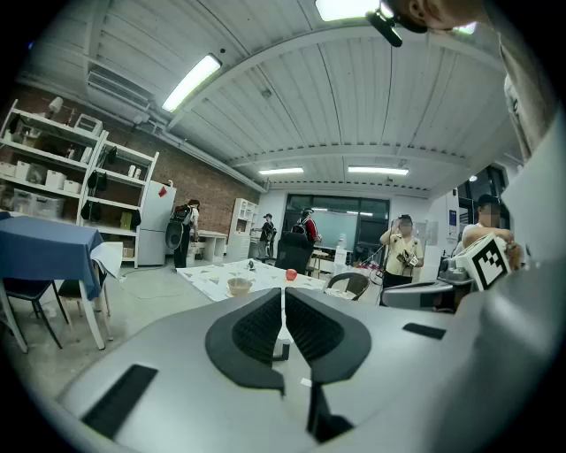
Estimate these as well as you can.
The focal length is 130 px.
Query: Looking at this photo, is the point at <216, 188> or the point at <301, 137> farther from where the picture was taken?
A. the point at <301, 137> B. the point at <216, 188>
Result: B
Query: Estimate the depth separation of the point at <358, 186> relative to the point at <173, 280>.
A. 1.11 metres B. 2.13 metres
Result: B
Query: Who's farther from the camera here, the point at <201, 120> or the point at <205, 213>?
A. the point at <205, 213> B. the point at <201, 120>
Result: A
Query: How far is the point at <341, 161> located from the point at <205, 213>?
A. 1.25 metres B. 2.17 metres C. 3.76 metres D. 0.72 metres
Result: C
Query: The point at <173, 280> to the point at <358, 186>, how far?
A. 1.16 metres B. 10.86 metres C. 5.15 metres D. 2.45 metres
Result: C
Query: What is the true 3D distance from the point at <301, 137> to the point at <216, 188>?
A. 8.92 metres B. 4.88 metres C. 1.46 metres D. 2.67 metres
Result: D
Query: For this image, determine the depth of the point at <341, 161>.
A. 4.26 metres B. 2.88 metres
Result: B
